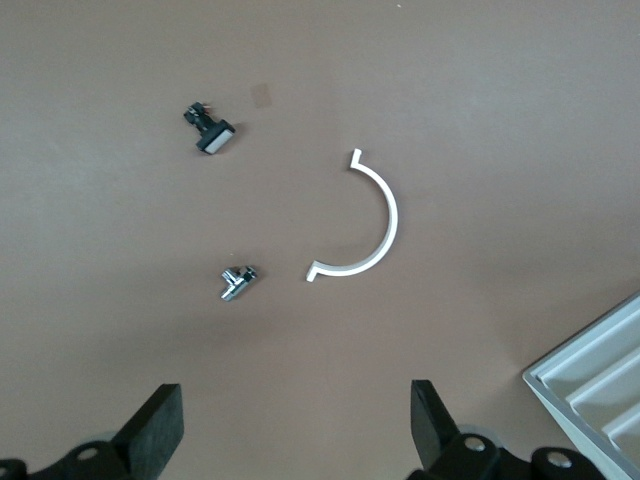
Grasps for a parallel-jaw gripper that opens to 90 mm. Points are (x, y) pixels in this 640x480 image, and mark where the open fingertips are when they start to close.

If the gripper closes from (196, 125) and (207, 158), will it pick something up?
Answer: No

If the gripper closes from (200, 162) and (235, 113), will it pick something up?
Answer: Yes

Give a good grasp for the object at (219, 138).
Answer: [[194, 157], [228, 108]]

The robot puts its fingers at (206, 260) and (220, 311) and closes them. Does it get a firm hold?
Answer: No

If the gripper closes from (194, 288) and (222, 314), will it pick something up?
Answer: No

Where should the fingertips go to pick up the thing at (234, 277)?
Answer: [[221, 264], [247, 292]]

